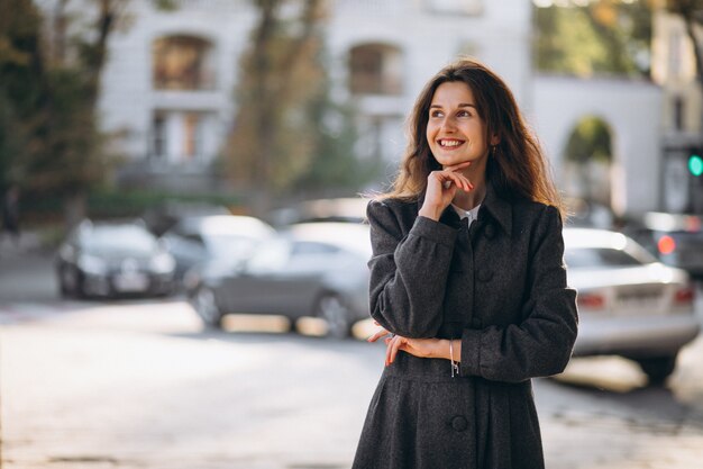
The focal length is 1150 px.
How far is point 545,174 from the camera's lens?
3.49m

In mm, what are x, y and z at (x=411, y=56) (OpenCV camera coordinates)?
(2739, -8089, 52469)

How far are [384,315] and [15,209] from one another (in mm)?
33861

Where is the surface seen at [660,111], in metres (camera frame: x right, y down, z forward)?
(13.69, -5.42, 50.94)

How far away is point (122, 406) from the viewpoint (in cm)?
944

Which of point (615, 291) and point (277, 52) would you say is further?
point (277, 52)

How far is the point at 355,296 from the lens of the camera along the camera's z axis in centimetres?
1516

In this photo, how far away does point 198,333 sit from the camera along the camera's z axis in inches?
661

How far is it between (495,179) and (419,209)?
26 cm

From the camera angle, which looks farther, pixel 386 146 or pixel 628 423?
pixel 386 146

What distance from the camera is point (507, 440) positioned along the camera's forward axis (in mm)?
3188

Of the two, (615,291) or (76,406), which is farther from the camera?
(615,291)

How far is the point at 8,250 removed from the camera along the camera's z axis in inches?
1406

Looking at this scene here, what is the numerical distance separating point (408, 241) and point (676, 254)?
74.8 ft

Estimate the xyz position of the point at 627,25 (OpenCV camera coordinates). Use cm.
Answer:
(1333, -1010, 5562)

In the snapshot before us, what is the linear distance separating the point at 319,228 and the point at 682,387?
6.73 meters

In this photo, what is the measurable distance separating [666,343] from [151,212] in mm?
33055

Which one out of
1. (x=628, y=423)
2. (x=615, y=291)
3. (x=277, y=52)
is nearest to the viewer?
(x=628, y=423)

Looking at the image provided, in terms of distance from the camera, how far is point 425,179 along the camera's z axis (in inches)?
137

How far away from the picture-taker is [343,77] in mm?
49312

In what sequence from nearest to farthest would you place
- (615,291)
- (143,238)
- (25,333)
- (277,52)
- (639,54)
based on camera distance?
(615,291) < (25,333) < (143,238) < (277,52) < (639,54)

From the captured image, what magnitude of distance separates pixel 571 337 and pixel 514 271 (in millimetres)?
243

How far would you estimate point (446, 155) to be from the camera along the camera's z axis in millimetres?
3359
